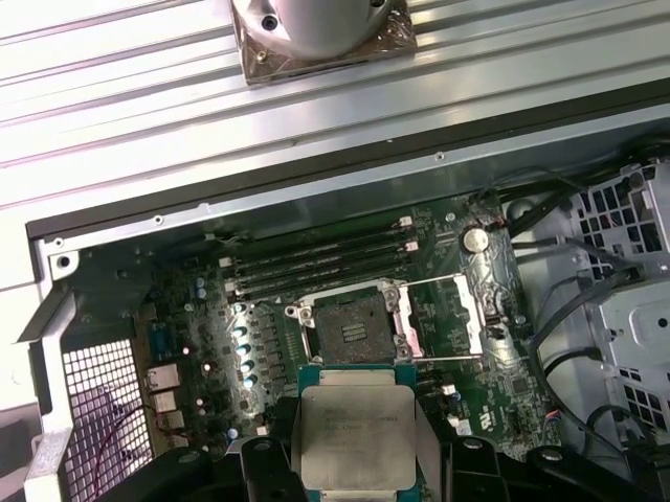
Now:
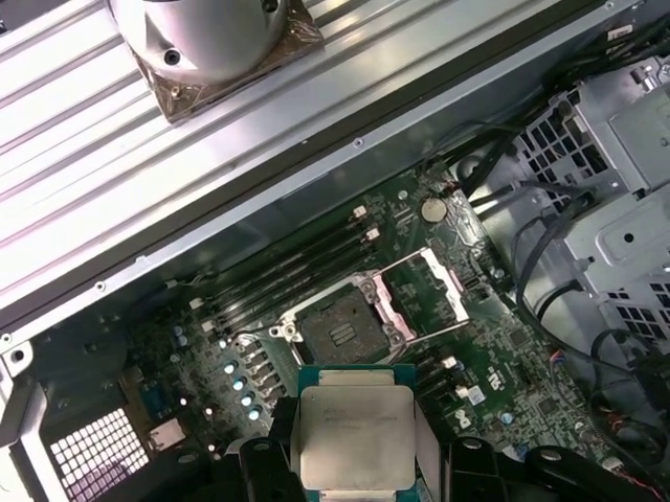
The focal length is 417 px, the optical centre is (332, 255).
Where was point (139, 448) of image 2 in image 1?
[135, 381]
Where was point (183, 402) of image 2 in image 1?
[186, 351]
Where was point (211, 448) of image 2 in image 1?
[200, 402]
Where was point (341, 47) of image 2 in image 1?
[430, 59]
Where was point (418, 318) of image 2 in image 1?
[430, 339]
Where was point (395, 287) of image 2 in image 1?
[417, 302]
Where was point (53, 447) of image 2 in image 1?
[65, 356]
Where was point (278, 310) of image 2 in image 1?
[300, 291]
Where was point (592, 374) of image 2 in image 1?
[581, 443]
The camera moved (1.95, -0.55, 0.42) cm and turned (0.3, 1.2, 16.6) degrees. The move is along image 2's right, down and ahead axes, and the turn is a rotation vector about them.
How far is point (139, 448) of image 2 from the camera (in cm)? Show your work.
Same point in image 1: (135, 381)
Lens distortion: small
With the camera's turn undone = (135, 381) rotated by (-0.3, -1.2, -16.6) degrees = (169, 437)
Shift in x = 169 - 139 = 30 px
Pixels from centre = 169 - 332 = -163 px
Depth = (focal length * move right - pixels from centre * move ahead) / shift = (417 * 1.95 - (-163) * 0.42) / 30 = (813.15 - (-68.46)) / 30 = 881.61 / 30 = 29.4 cm
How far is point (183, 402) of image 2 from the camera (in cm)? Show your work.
Same point in image 1: (186, 351)
Lens distortion: small
With the camera's turn undone = (186, 351) rotated by (-0.3, -1.2, -16.6) degrees = (210, 393)
Shift in x = 210 - 183 = 27 px
Pixels from centre = 210 - 332 = -122 px
Depth = (focal length * move right - pixels from centre * move ahead) / shift = (417 * 1.95 - (-122) * 0.42) / 27 = (813.15 - (-51.24)) / 27 = 864.39 / 27 = 32.0 cm
